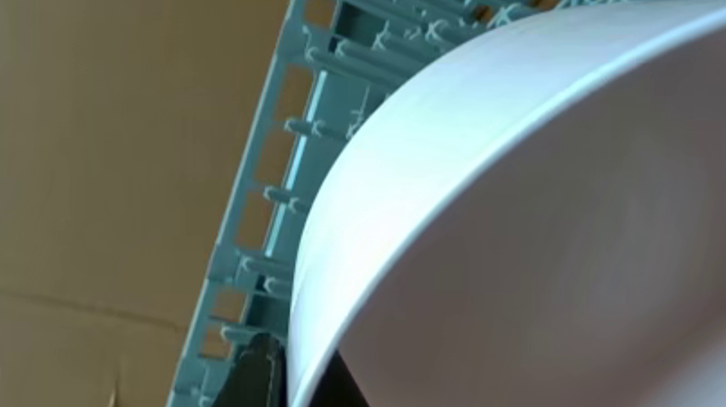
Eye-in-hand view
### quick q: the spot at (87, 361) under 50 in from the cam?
yes

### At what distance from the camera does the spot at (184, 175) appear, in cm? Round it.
61 cm

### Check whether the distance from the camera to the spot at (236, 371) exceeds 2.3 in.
yes

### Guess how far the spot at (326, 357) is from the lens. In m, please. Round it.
0.07 m

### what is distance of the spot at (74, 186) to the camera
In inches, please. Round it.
22 in

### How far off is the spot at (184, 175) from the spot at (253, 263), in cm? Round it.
21 cm

